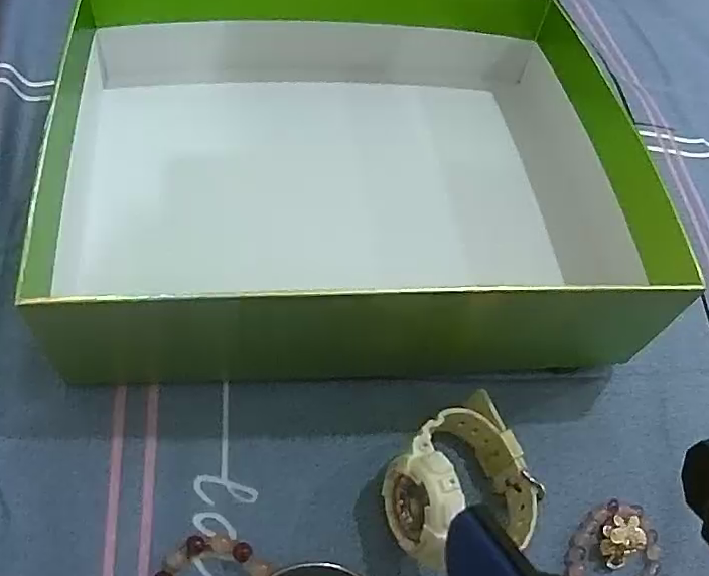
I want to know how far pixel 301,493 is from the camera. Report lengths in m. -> 0.241
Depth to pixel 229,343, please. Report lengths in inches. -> 8.8
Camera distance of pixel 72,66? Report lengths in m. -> 0.255
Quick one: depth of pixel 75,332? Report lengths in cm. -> 20.1
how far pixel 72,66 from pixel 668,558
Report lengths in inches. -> 14.6
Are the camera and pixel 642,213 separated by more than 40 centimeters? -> no
